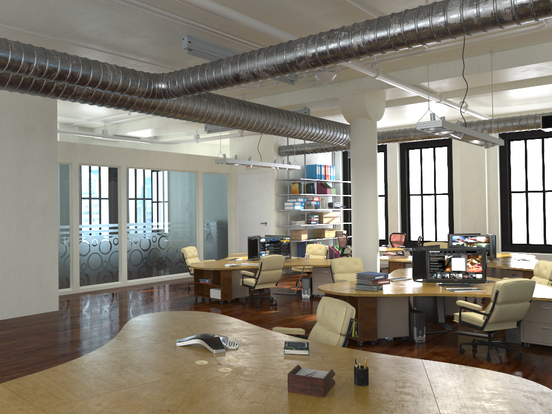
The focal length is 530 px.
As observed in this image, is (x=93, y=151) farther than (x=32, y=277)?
Yes

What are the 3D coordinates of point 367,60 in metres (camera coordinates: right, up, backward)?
(1.52, 2.52, -9.65)

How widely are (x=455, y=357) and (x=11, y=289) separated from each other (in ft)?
23.1

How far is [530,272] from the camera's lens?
11.1 m

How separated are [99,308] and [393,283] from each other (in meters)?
5.36

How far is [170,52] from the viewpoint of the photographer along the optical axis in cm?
840

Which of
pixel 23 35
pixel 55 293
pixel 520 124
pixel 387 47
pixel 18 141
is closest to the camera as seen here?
pixel 387 47

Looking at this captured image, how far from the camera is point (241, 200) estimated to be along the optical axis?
16.6 meters

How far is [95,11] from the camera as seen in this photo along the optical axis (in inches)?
254

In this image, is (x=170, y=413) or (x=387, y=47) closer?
(x=170, y=413)

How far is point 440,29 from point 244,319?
19.4 feet

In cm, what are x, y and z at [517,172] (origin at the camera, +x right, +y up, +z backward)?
(908, 135, -2285)

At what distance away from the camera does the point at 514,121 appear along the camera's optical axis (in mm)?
12161

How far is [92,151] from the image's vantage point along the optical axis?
12167 mm

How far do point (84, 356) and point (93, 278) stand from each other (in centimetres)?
870

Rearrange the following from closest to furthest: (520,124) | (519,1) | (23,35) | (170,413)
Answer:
(170,413) < (519,1) < (23,35) < (520,124)

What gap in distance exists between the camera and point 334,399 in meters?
3.38

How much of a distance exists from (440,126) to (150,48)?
14.1 feet

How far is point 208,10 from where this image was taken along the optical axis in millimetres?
5622

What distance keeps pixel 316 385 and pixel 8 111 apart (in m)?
7.84

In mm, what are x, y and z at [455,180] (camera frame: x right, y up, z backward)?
(5084, 769, -16891)

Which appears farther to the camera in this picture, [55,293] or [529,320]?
[55,293]

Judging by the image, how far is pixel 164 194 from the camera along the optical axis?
46.9ft
